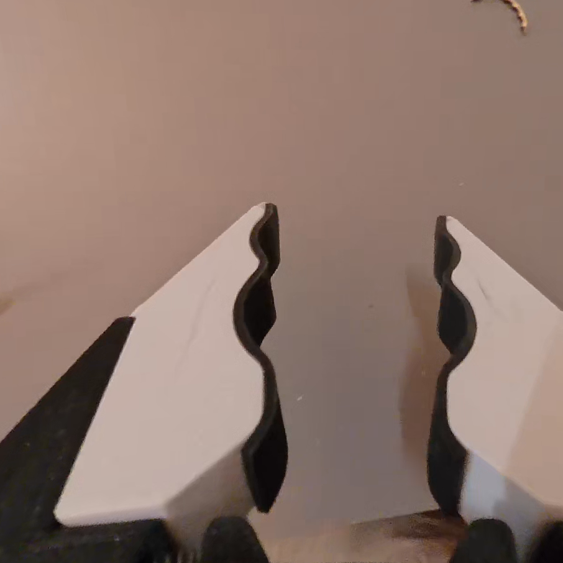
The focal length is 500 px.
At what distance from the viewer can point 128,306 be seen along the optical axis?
0.238 metres

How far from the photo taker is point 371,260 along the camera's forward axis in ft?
0.792

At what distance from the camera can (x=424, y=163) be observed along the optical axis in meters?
0.238

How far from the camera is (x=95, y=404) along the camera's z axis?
8.3 centimetres

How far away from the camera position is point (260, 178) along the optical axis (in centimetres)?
23.5

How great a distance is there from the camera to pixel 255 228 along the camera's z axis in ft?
0.414

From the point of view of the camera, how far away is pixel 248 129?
23.3 cm

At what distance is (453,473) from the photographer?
0.233ft

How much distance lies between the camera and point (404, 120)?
0.772ft

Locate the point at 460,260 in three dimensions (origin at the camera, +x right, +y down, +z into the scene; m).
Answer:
(0.040, -0.005, 0.106)
